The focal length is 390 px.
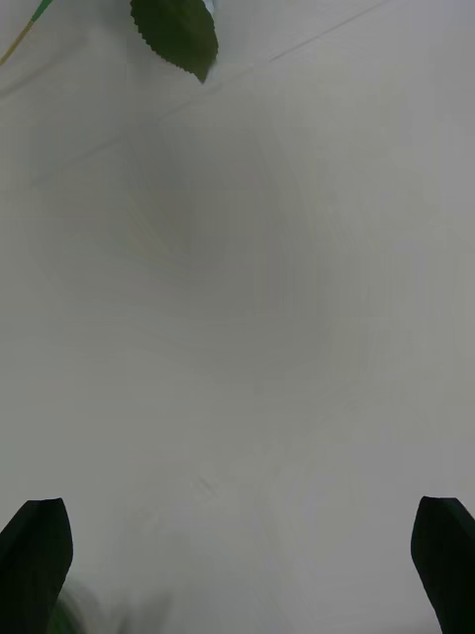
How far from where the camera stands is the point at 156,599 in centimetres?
30.8

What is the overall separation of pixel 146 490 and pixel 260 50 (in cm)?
34.5

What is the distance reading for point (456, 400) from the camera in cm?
26.5

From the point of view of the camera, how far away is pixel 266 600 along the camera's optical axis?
292 millimetres

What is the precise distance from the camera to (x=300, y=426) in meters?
0.284

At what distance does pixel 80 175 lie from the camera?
1.013 feet

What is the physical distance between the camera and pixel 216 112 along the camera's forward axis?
0.289 meters

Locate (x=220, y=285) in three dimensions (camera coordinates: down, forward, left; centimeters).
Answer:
(-2.4, 29.2, 0.9)

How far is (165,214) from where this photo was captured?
29.8 centimetres

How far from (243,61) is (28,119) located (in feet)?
0.593

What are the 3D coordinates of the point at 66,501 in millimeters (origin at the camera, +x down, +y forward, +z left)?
(152, 319, 137)

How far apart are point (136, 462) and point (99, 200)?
0.686ft

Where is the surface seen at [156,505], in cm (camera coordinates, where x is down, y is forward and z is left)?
(14.8, 30.5, 6.0)

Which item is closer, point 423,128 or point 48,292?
point 423,128

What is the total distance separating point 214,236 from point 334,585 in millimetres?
273

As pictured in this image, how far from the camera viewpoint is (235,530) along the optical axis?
0.295m

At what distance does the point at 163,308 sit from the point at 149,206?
7.9 centimetres

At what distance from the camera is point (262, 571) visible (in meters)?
0.292

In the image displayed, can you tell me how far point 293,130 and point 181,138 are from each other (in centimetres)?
8.4
